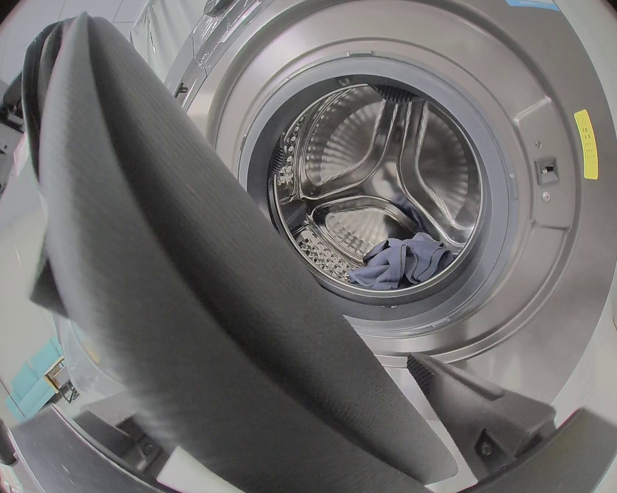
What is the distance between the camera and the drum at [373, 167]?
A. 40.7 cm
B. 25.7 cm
A
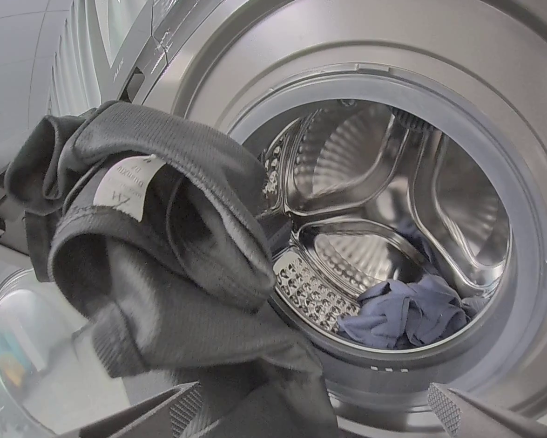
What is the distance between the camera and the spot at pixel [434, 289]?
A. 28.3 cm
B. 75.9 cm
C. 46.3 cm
A
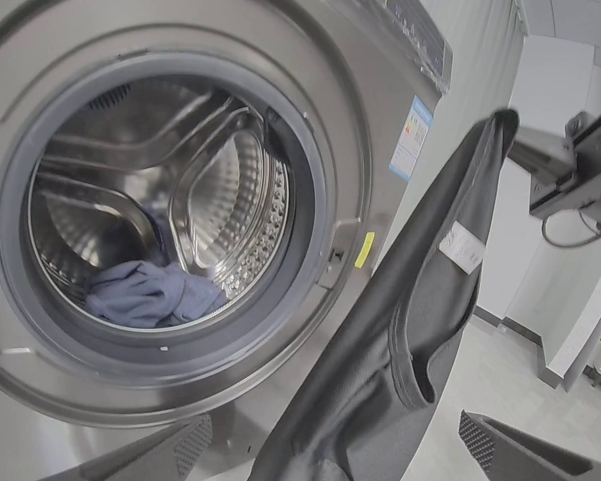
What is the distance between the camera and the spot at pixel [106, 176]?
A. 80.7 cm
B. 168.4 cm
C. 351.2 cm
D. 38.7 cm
D
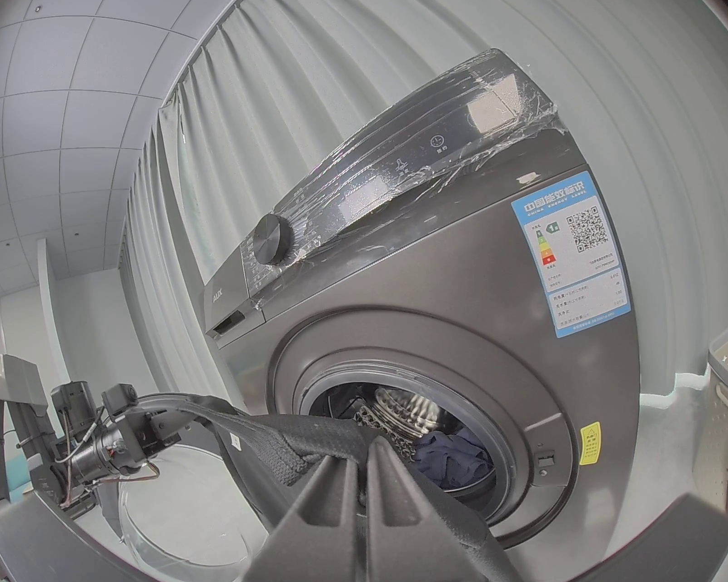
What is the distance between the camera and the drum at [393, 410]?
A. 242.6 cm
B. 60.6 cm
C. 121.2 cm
B
